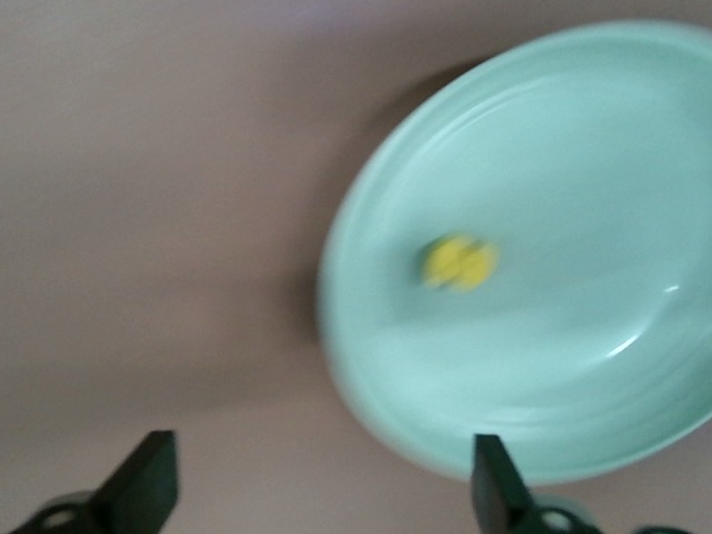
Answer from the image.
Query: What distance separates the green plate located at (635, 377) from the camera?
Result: Approximately 25.1 cm.
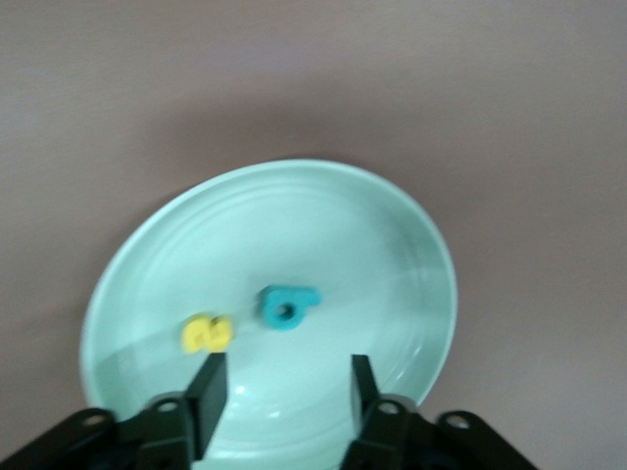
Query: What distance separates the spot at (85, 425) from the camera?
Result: Approximately 10.3 cm.
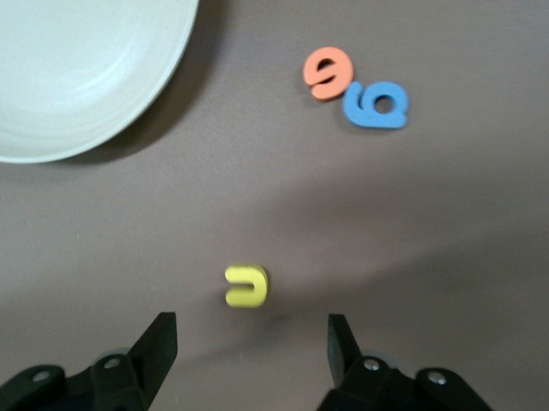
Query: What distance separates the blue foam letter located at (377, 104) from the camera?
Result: Approximately 18.2 cm.
